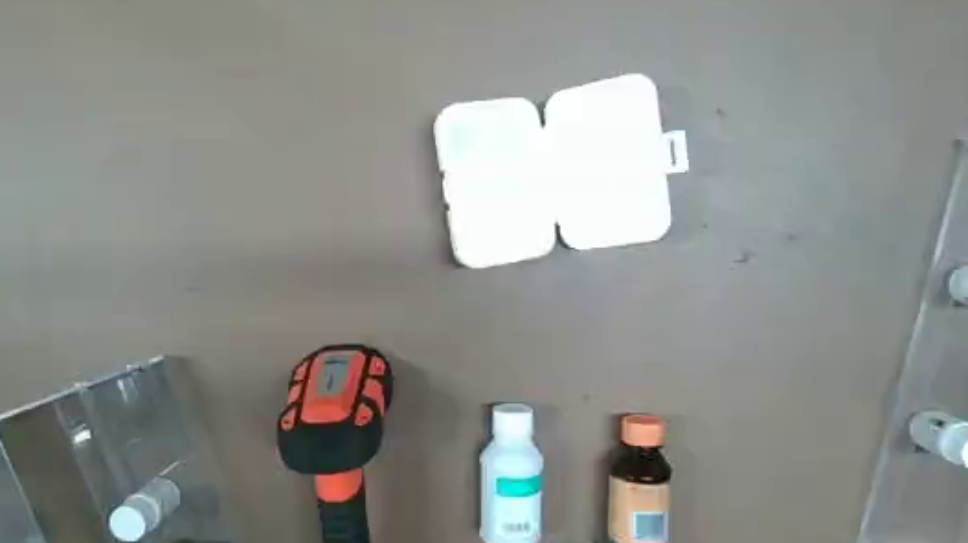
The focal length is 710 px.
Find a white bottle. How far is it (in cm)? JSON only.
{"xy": [511, 461], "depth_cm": 50.3}
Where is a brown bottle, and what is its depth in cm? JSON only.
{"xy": [638, 488], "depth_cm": 49.8}
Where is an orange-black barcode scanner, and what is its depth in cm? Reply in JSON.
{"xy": [344, 384], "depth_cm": 48.2}
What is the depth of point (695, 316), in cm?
51.5
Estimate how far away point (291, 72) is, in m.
0.504
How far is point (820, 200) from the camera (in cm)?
49.7
